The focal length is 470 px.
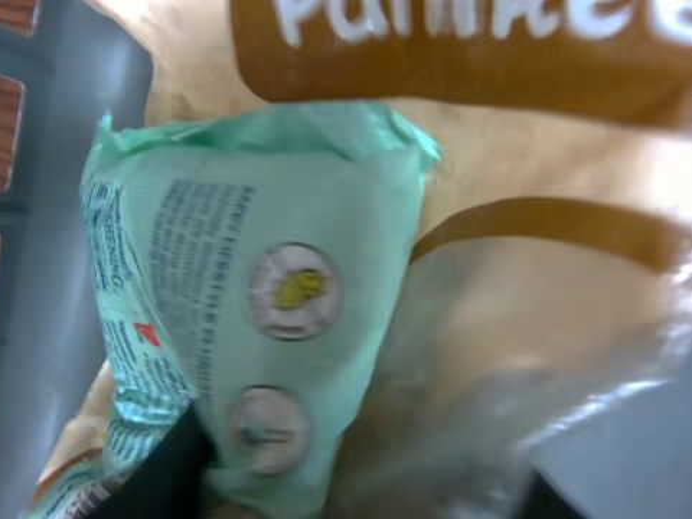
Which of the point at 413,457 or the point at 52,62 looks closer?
the point at 413,457

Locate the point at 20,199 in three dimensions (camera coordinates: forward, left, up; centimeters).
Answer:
(10.9, 7.8, 1.4)

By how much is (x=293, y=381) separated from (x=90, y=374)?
85 mm

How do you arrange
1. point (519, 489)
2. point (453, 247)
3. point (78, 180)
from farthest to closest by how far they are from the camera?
point (78, 180)
point (453, 247)
point (519, 489)

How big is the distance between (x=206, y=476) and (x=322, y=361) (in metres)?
0.02

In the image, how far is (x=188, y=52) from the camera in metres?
0.10

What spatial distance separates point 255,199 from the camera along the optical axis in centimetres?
7.1

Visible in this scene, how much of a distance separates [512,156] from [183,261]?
6.4cm

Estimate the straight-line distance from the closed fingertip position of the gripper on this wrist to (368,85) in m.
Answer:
0.07

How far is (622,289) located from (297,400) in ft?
0.22

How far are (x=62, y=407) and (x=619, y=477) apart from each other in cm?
14.5

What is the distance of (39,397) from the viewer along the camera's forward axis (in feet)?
0.41

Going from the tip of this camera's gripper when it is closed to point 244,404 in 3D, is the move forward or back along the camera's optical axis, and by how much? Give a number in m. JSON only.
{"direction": "back", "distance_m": 0.026}

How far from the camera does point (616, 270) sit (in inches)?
3.60

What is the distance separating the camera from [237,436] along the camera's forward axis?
7.2cm

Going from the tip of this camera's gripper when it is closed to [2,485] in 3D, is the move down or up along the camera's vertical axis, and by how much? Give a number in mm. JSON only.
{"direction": "down", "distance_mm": 28}

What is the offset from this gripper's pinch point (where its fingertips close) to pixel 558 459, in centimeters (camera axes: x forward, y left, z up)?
(1.9, -5.5, -1.5)

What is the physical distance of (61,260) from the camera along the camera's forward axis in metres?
0.12

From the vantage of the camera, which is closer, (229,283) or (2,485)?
(229,283)

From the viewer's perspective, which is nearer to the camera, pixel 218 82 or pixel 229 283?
pixel 229 283

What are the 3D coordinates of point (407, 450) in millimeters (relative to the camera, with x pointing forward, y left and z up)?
(82, -11, -33)

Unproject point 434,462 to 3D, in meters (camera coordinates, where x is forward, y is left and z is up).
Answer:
(0.074, -0.014, -0.032)

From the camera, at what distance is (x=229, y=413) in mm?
70

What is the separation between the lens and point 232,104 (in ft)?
0.33

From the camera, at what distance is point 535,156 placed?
0.09 m

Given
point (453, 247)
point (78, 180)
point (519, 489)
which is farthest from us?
point (78, 180)

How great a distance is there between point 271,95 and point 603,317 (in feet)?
0.26
